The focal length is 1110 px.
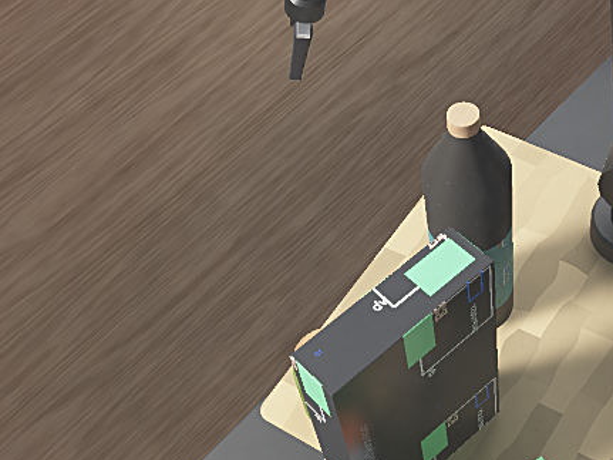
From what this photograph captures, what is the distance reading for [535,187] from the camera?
133.2 centimetres

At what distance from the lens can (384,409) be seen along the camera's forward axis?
966 millimetres

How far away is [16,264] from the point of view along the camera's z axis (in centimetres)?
124.4

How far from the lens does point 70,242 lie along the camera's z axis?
1.290 metres

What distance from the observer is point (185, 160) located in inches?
53.77

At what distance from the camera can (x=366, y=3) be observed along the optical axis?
1476 mm

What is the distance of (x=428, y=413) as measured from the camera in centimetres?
103.6

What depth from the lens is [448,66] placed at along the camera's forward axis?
171.5 centimetres

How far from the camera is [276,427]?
1191 millimetres
